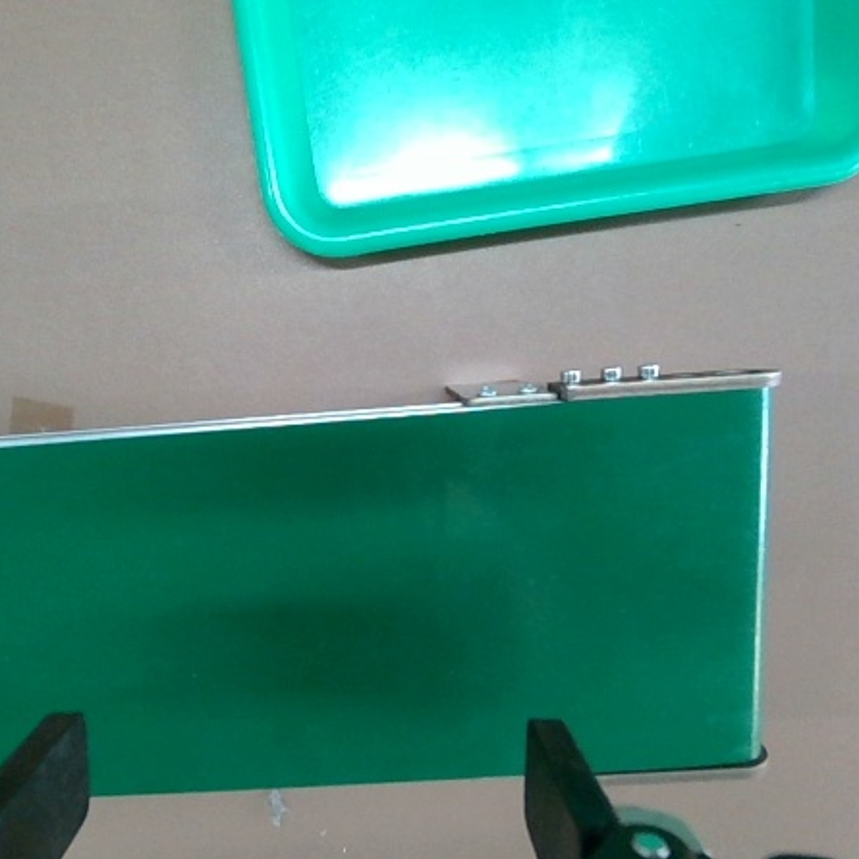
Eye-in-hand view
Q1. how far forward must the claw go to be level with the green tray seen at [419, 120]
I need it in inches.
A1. roughly 6.9 inches

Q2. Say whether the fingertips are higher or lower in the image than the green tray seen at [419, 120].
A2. lower

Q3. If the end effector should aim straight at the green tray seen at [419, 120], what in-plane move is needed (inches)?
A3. 1.5 inches right, 7.4 inches up

